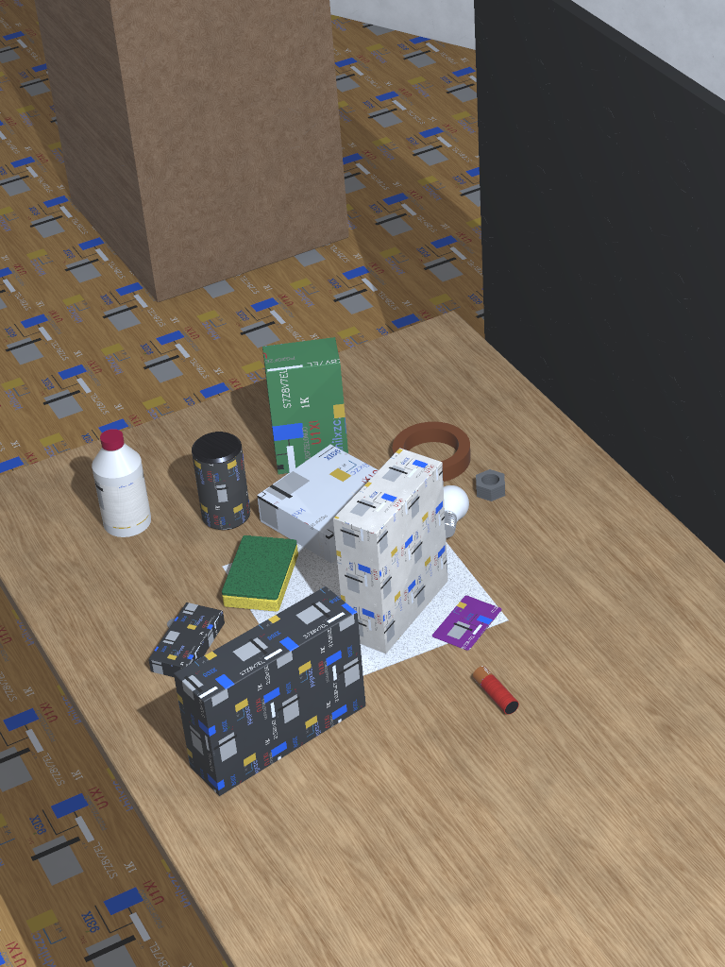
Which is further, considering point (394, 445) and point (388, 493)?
point (394, 445)

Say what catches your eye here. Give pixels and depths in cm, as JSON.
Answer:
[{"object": "battery", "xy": [496, 690], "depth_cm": 231.5}]

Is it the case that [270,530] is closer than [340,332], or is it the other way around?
[270,530]

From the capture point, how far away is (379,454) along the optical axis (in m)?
2.712

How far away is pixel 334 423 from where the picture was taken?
8.691 feet

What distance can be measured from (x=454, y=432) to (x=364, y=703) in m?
0.513

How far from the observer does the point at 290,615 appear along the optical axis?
2.240 metres

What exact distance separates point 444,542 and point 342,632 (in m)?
0.266

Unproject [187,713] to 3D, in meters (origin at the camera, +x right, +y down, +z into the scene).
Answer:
(-0.198, 0.260, 2.201)

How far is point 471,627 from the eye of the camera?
2428 mm

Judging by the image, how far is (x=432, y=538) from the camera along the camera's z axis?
7.935 feet

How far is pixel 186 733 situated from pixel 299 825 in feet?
0.553

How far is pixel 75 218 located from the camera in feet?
15.111

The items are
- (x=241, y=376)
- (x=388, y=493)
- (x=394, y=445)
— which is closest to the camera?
(x=388, y=493)

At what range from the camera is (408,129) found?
4.831 metres

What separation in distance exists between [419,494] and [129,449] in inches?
17.19

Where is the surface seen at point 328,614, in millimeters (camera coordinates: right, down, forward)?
(-38, 150, 2237)

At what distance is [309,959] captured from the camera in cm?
205.4
